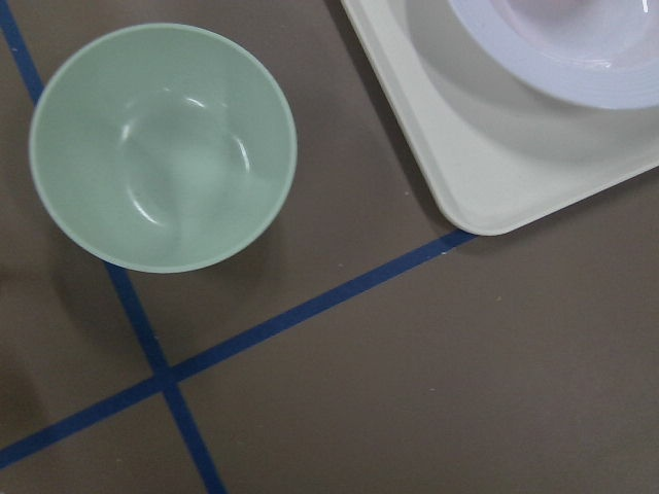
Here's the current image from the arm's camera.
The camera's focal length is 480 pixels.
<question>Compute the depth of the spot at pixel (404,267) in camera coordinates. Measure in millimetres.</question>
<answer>The depth is 306 mm.</answer>
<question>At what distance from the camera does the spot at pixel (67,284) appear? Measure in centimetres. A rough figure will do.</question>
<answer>Somewhere near 29 cm.</answer>
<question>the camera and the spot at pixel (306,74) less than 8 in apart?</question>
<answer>Nope</answer>
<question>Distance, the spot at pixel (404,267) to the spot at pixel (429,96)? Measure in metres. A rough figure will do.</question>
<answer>Just about 0.12 m.</answer>
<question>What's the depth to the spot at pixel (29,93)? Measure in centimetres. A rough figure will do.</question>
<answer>It's 30 cm away.</answer>
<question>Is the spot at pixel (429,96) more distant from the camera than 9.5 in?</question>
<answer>Yep</answer>
